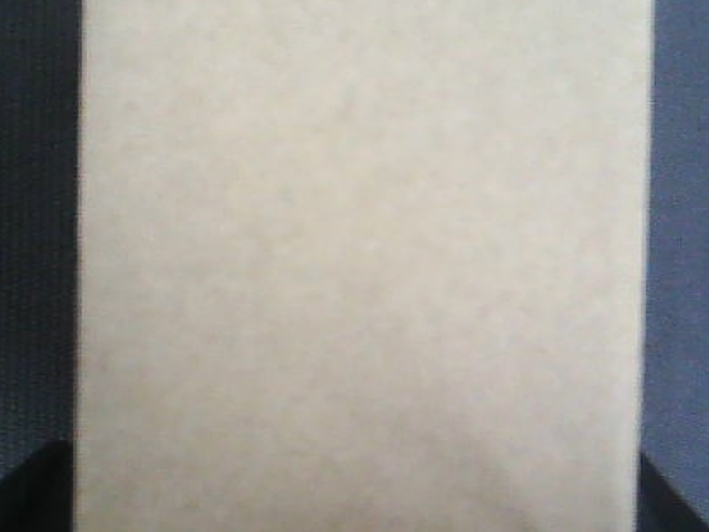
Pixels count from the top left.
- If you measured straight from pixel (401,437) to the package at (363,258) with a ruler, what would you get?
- 0.016 meters
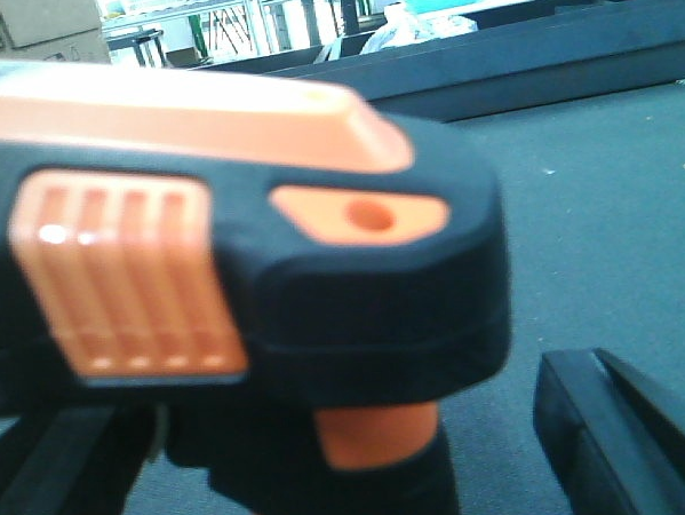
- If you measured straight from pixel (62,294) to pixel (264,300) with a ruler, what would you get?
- 0.021 meters
